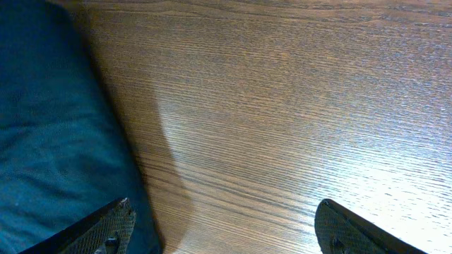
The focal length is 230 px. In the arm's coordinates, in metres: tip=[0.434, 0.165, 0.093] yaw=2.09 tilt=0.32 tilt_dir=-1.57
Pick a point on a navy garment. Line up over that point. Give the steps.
Navy garment: pixel (69, 170)
Spot straight below the gripper: (258, 136)
Error right in the picture ≈ -0.157 m
Error up in the picture ≈ -0.032 m
Picture right, in the arm's axes = (cos(yaw), sin(yaw)) = (cos(2.09), sin(2.09)) = (-0.496, 0.868)
Picture up, in the arm's axes = (-sin(yaw), cos(yaw)) = (-0.868, -0.496)
Move = error right × picture right + error up × picture up = -0.157 × (-0.496, 0.868) + (-0.032) × (-0.868, -0.496) = (0.106, -0.120) m
Target = tip + move = (0.434, 0.165) + (0.106, -0.120) = (0.540, 0.045) m
Length of the move = √(0.106² + (-0.120)²) = 0.160 m
Lined up already (within 0.02 m)? 0.160 ≥ 0.02, so no
